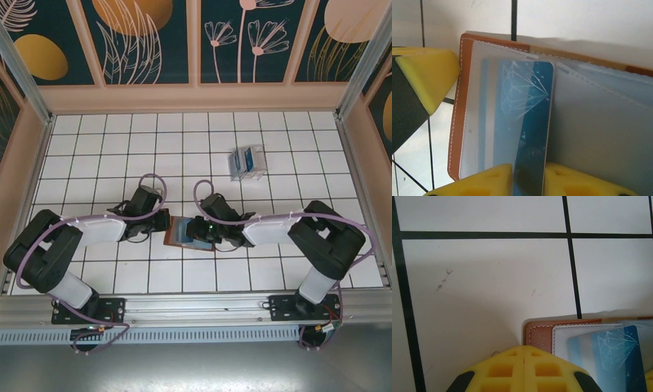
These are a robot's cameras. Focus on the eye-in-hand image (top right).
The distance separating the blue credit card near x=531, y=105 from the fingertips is 1.3 inches.
